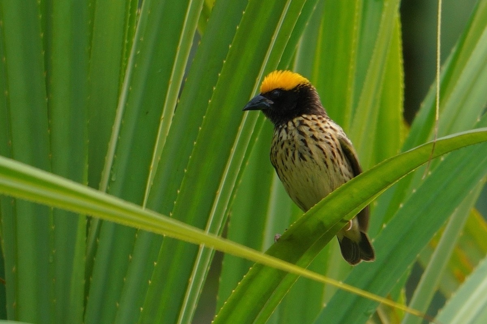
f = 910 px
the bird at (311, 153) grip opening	47 mm.
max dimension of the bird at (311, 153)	128 mm.
